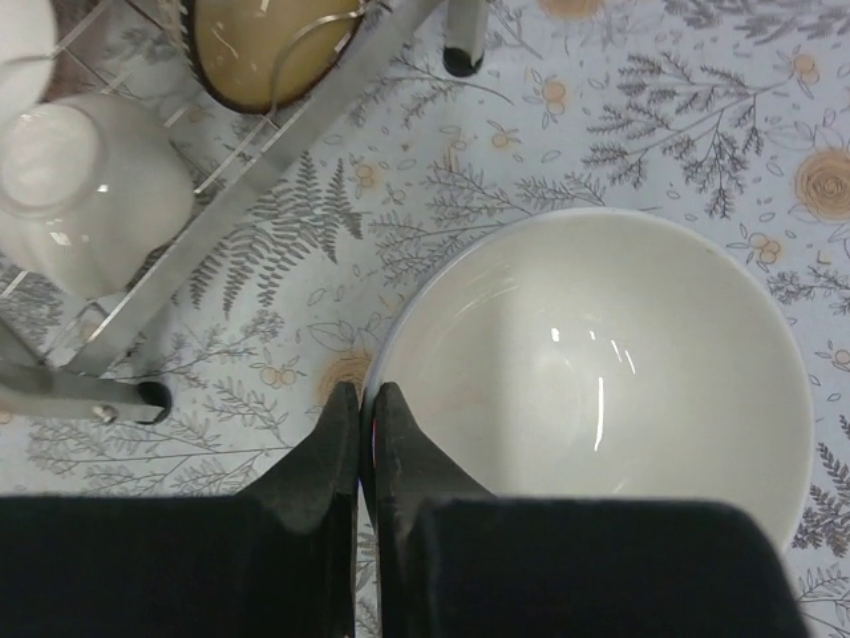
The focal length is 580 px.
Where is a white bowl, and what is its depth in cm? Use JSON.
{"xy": [591, 358], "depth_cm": 16.8}
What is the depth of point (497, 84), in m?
0.33
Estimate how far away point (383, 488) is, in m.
0.08
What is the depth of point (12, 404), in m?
0.19
